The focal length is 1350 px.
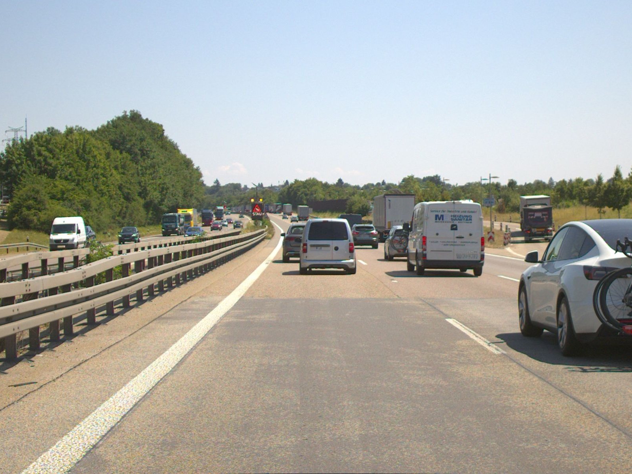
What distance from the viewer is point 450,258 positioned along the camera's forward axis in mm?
39996

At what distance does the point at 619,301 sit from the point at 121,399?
550cm

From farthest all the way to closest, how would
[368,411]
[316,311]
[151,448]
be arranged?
[316,311] → [368,411] → [151,448]

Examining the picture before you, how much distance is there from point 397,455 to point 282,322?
1202 centimetres

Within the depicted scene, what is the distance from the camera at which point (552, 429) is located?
1004 cm

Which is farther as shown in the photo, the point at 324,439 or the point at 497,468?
the point at 324,439

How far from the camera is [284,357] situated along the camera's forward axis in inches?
609

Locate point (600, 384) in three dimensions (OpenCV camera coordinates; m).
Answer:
(2.70, 1.39, 12.84)

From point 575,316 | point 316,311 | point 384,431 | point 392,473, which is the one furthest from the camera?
point 316,311

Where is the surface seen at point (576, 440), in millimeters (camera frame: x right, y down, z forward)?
(1831, 1423, 9517)

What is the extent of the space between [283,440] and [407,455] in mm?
1033

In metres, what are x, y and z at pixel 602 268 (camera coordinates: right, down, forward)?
(3.11, 0.34, 14.69)

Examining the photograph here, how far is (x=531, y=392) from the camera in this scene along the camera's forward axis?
1218 centimetres

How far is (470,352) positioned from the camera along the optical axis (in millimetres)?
16152

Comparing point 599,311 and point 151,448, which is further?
point 599,311

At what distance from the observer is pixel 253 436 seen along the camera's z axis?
32.0 feet

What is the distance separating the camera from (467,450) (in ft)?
29.9

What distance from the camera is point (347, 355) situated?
1564cm

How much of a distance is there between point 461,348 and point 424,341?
3.47 ft

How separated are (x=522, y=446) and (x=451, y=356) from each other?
6.38m

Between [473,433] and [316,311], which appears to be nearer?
[473,433]

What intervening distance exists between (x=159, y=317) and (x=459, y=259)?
1892 cm

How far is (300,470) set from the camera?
27.3 feet
